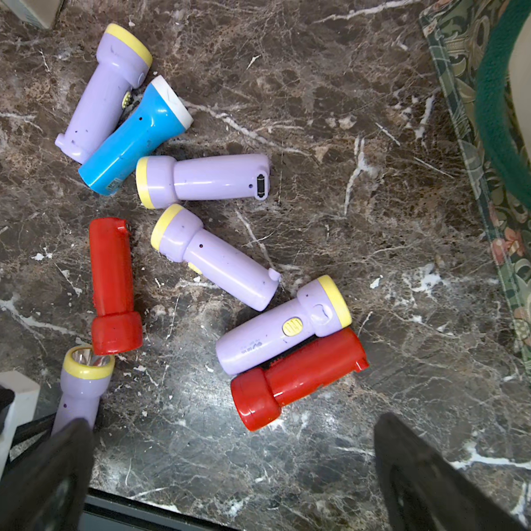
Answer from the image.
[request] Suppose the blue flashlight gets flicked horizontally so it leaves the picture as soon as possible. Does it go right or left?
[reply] left
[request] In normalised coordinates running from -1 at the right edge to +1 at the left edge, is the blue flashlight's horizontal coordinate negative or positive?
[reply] positive
